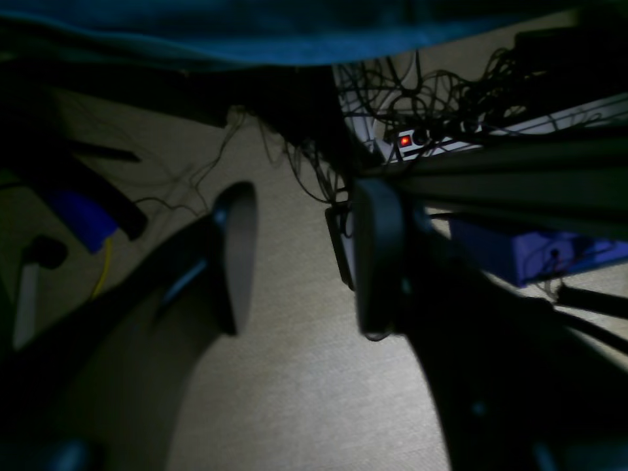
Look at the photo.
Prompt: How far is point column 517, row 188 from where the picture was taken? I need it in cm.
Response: about 26.7 centimetres

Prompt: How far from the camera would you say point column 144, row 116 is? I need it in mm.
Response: about 890 millimetres

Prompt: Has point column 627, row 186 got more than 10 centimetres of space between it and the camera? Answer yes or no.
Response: yes

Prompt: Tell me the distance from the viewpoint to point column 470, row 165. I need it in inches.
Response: about 13.0 inches

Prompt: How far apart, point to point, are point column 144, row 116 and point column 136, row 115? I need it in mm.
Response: about 21 millimetres

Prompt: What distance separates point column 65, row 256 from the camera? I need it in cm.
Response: about 89.8 centimetres

